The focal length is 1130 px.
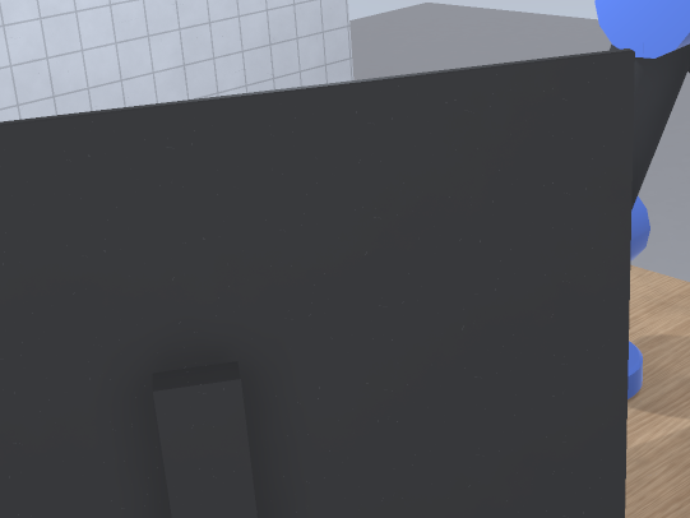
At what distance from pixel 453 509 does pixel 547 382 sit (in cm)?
11.4

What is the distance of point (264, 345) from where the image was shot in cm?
72.3

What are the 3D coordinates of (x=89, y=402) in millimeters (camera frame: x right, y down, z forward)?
(-164, 92, 717)

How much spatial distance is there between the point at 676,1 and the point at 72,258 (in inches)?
22.60

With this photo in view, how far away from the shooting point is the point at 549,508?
0.808 m

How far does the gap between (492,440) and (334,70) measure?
45.12 inches

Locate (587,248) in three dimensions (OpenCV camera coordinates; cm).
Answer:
(15.7, -0.7, 73.8)

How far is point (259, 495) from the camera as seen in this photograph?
0.763 m

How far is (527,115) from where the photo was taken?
0.698m

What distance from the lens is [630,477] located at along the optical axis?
106.4 centimetres

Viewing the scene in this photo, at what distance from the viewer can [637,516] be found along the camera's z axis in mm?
1009

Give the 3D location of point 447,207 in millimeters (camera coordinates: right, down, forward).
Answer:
(64, -33, 711)

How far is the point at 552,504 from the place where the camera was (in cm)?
80.7

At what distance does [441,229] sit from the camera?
715mm

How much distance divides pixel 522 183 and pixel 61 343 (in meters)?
0.306

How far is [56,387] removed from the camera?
2.326 feet
